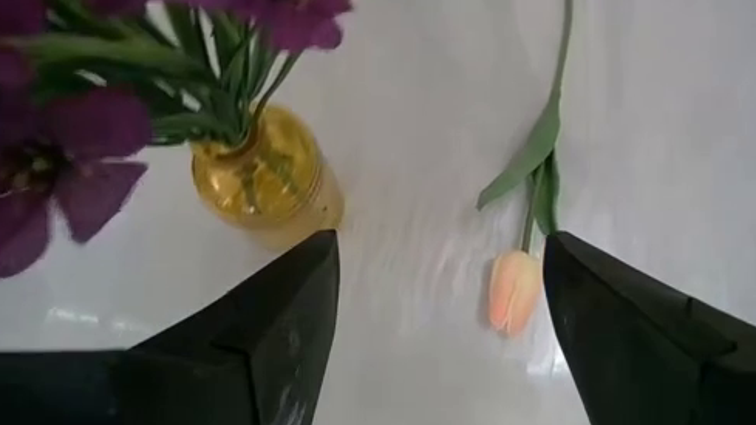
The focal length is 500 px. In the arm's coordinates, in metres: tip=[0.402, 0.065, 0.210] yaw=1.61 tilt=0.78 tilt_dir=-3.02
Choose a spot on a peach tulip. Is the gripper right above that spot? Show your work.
Peach tulip: pixel (515, 289)
Spot straight below the gripper: (443, 342)
Offset right in the image ≈ 0.040 m
Offset up in the image ≈ 0.026 m
Image right, in the arm's axes = (cos(yaw), sin(yaw)) = (cos(1.61), sin(1.61)) = (-0.039, 0.999)
Image up, in the arm's axes = (-sin(yaw), cos(yaw)) = (-0.999, -0.039)
Move = offset right · image right + offset up · image up = 0.040 · (-0.039, 0.999) + 0.026 · (-0.999, -0.039) = (-0.028, 0.039) m
New position = tip + move = (0.402, 0.065) + (-0.028, 0.039) = (0.374, 0.104) m
Distance to move = √((-0.028)² + 0.039²) = 0.048 m
Lined up (within 0.02 m)? 0.048 ≥ 0.02, so no
